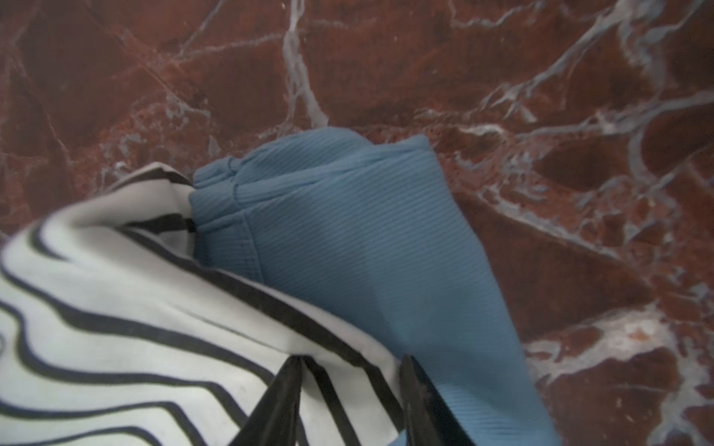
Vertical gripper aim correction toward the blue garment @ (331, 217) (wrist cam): up
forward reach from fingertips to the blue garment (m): 0.01
